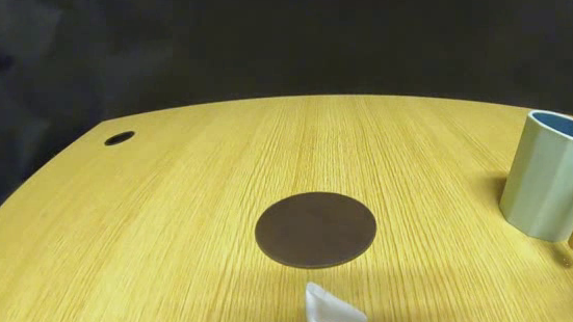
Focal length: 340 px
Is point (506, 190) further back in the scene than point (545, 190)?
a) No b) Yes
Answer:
b)
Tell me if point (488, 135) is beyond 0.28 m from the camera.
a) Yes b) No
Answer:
a)
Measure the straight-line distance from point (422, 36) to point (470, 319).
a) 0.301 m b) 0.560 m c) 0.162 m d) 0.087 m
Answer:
b)
